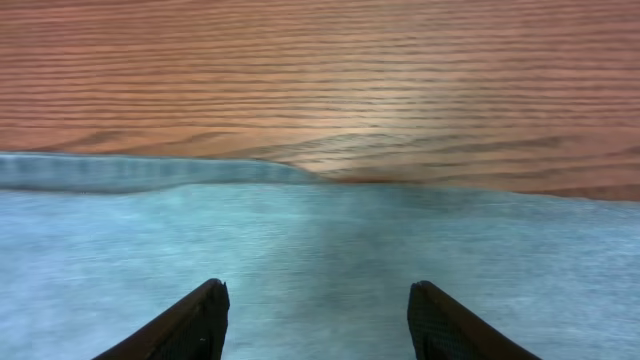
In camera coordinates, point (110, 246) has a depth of 213 millimeters.
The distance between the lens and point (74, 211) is 217 millimeters.
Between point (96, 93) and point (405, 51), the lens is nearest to point (405, 51).
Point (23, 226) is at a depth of 224 millimeters.
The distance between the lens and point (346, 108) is 185 millimeters.
